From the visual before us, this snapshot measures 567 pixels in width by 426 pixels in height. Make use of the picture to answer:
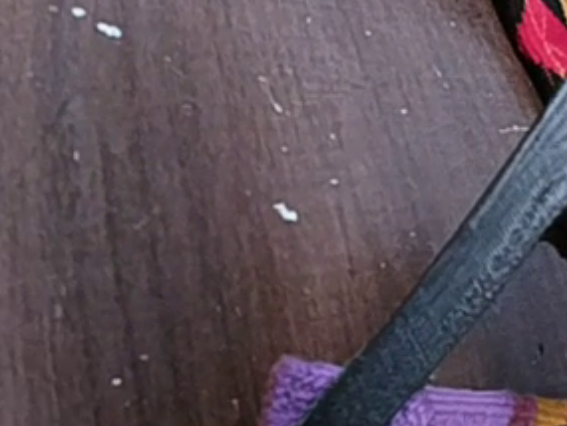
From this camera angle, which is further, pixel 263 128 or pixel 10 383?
pixel 263 128

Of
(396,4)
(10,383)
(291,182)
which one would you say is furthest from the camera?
(396,4)

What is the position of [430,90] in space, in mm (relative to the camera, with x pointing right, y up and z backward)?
(38, 32, -170)

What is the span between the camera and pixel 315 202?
0.450 feet

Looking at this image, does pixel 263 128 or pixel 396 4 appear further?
pixel 396 4

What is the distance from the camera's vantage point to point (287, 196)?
13.5 cm

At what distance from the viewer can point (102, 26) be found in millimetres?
127

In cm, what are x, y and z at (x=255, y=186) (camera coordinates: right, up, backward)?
(-0.5, 0.5, -13.1)

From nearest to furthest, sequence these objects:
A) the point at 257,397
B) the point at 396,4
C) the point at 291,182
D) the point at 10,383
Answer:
the point at 10,383 → the point at 257,397 → the point at 291,182 → the point at 396,4

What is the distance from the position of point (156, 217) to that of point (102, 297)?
18 mm

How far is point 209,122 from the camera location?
0.432ft

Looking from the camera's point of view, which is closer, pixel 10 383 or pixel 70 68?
pixel 10 383

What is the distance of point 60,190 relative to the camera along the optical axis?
11.1 cm

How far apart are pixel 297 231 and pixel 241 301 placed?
20 millimetres

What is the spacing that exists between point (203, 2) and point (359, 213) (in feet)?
0.186

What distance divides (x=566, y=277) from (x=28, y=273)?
13.7 cm

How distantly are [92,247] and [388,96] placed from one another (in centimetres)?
8.4

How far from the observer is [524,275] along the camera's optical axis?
163 millimetres

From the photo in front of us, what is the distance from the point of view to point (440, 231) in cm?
15.3

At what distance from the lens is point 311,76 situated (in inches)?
5.92

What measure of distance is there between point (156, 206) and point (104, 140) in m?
0.015

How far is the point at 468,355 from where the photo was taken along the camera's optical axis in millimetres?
144

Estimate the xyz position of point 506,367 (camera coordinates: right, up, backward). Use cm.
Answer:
(5.2, -3.5, -14.9)
